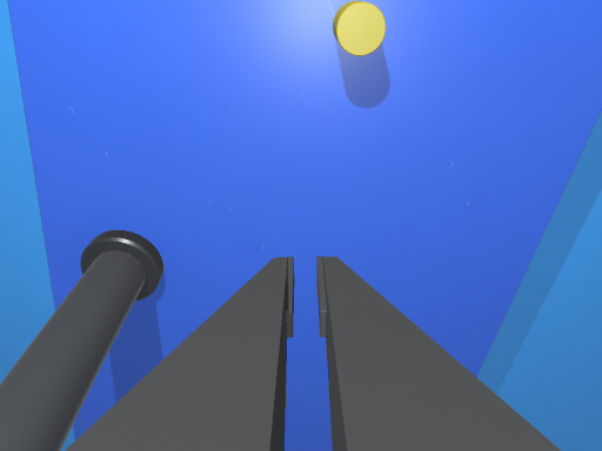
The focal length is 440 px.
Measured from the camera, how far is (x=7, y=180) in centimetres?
134.5

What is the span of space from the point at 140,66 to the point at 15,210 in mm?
1239

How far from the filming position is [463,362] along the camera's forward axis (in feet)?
1.953

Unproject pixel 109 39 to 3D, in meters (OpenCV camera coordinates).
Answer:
(-0.176, -0.172, 0.405)

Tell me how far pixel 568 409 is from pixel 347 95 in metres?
1.960

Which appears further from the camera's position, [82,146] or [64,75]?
[82,146]

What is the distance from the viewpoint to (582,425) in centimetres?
186.4

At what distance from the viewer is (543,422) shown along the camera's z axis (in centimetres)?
185.5

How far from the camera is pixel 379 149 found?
0.454m

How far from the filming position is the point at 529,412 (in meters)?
1.828

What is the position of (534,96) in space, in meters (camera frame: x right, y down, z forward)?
(0.227, -0.125, 0.428)

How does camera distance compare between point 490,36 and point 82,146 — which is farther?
point 82,146

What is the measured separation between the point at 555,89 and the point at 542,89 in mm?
12

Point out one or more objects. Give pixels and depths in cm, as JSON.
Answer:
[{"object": "cylinder", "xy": [359, 27], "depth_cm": 35.3}]

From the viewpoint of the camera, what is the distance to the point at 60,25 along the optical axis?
40.0 centimetres

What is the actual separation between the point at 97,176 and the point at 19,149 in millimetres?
1045

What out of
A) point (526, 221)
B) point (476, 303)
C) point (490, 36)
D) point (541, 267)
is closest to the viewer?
point (490, 36)

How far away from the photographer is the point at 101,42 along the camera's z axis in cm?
40.7
